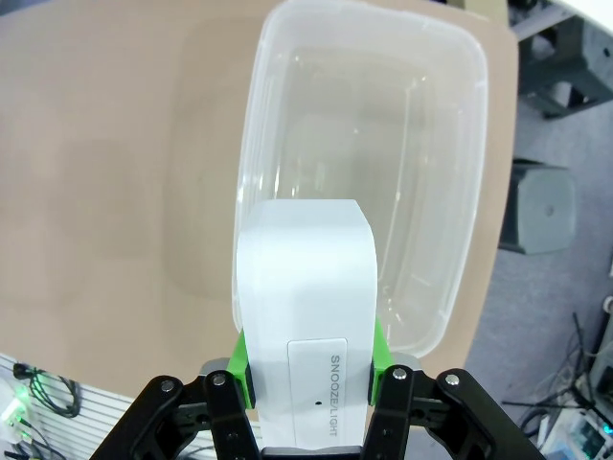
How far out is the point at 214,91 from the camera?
366 millimetres

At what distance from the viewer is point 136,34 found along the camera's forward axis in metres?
0.346

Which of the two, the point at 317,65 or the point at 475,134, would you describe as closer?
the point at 475,134

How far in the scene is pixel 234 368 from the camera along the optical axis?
0.112 m

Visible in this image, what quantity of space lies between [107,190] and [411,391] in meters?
0.419

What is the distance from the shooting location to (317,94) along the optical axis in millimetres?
369

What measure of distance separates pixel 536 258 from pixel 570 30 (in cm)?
101.1

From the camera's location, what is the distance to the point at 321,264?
0.337ft

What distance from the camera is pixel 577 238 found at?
4.448 feet

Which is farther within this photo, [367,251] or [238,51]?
[238,51]

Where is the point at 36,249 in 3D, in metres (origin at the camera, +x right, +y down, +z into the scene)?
(-0.394, 0.017, 0.402)

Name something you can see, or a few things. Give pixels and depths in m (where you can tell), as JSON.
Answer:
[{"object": "clear plastic tub", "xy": [383, 124]}, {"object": "unwrapped clock", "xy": [305, 307], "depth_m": 0.106}]

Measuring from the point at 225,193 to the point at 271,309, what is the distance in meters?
0.306

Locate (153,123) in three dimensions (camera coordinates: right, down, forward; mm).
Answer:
(-182, -136, 372)

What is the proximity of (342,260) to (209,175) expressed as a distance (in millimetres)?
319

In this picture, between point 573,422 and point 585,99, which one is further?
point 573,422

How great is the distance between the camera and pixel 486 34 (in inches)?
13.83

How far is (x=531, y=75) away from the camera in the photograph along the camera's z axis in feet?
3.349
